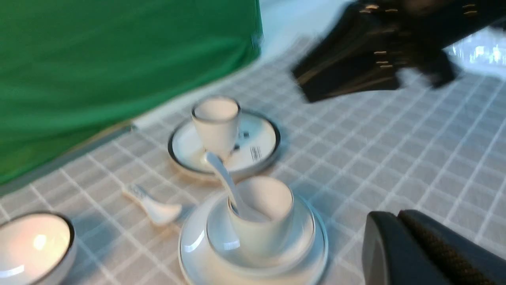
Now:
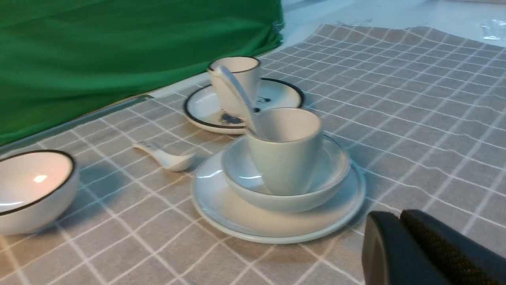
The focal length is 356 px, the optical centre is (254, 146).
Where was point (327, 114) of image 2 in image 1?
[299, 152]
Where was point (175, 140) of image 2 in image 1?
[161, 182]
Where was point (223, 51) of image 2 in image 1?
[205, 69]
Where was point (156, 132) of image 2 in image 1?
[141, 172]
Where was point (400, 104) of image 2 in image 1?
[365, 141]
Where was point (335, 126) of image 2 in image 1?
[307, 166]
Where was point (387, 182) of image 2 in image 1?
[347, 235]
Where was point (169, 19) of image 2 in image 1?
[150, 49]
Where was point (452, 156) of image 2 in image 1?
[405, 205]
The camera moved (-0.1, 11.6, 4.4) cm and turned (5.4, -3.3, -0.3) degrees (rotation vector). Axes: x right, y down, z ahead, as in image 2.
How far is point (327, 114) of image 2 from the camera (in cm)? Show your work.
Match in image 1: (299, 152)
Lens distortion: small
Without the rotation = (299, 152) rotated by (-5.4, 3.3, 0.3) degrees = (320, 186)
Disparity in y = 186 - 114 = 72 px
Pixels from centre = 186 - 146 = 40 px
Depth = (focal length * move down - pixels from centre * move ahead) / disparity = (356 * 11.6 - 40 * 4.4) / 72 = (4129.6 - 176) / 72 = 3953.6 / 72 = 54.9 cm
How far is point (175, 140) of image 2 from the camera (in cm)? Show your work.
Match in image 1: (161, 182)
Lens distortion: small
Without the rotation = (161, 182) rotated by (-5.4, 3.3, 0.3) degrees = (181, 215)
Disparity in y = 215 - 140 = 75 px
Pixels from centre = 215 - 146 = 69 px
Depth = (focal length * move down - pixels from centre * move ahead) / disparity = (356 * 11.6 - 69 * 4.4) / 75 = (4129.6 - 303.6) / 75 = 3826 / 75 = 51.0 cm
